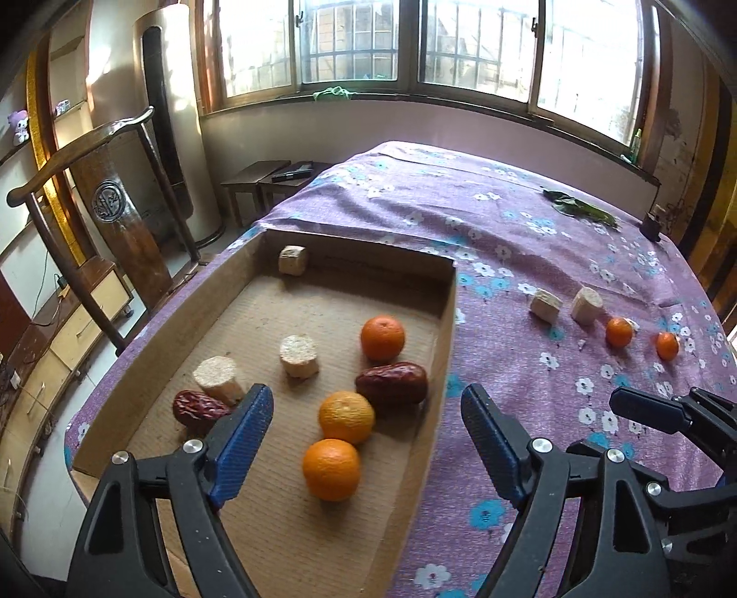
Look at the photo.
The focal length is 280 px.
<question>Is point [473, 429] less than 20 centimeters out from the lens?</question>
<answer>Yes.</answer>
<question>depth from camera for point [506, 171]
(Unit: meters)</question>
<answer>Close to 0.573 meters.</answer>
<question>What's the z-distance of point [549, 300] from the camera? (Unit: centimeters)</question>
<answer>About 23.5 centimeters.</answer>
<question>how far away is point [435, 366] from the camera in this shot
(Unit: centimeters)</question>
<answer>About 19.8 centimeters from the camera.</answer>
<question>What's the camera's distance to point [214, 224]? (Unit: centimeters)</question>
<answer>Close to 172.1 centimeters.</answer>
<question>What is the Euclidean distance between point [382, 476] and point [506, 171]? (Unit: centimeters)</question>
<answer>Approximately 69.5 centimeters.</answer>
